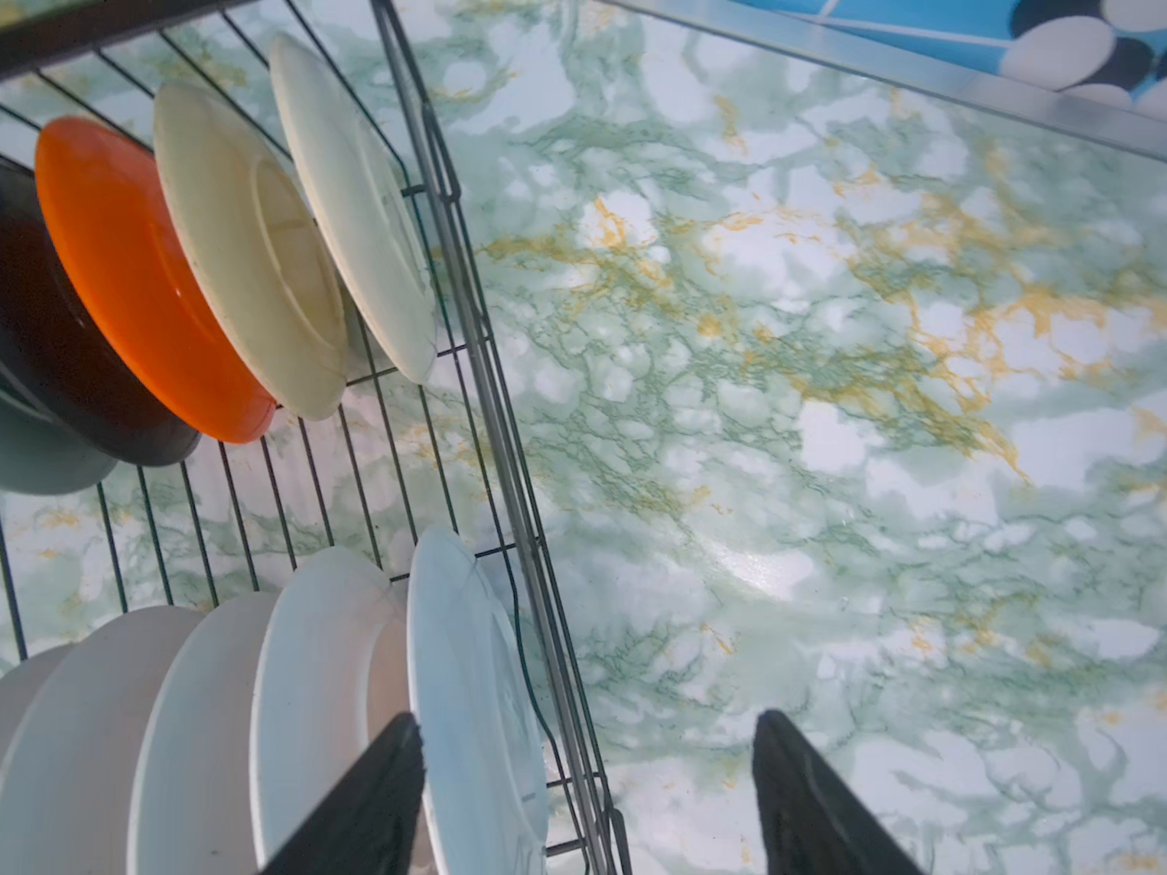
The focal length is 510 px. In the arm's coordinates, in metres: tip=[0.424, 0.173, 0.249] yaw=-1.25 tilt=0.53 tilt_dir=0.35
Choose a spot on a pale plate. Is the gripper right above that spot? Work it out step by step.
Pale plate: pixel (342, 161)
Going straight down, the gripper lands at: (585, 554)
Error right in the picture ≈ -0.099 m
Error up in the picture ≈ 0.167 m
Picture right, in the arm's axes = (cos(yaw), sin(yaw)) = (cos(-1.25), sin(-1.25)) = (0.315, -0.949)
Picture up, in the arm's axes = (-sin(yaw), cos(yaw)) = (0.949, 0.315)
Move = error right × picture right + error up × picture up = -0.099 × (0.315, -0.949) + 0.167 × (0.949, 0.315) = (0.127, 0.147) m
Target = tip + move = (0.424, 0.173) + (0.127, 0.147) = (0.551, 0.320) m
Distance to move = √(0.127² + 0.147²) = 0.194 m
Lined up (within 0.02 m)? 0.194 ≥ 0.02, so no
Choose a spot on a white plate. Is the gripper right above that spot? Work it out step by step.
White plate: pixel (52, 849)
Going straight down, the gripper lands at: (585, 554)
Error right in the picture ≈ -0.173 m
Error up in the picture ≈ -0.068 m
Picture right, in the arm's axes = (cos(yaw), sin(yaw)) = (cos(-1.25), sin(-1.25)) = (0.315, -0.949)
Picture up, in the arm's axes = (-sin(yaw), cos(yaw)) = (0.949, 0.315)
Move = error right × picture right + error up × picture up = -0.173 × (0.315, -0.949) + (-0.068) × (0.949, 0.315) = (-0.119, 0.143) m
Target = tip + move = (0.424, 0.173) + (-0.119, 0.143) = (0.305, 0.316) m
Distance to move = √((-0.119)² + 0.143²) = 0.186 m
Lined up (within 0.02 m)? 0.186 ≥ 0.02, so no
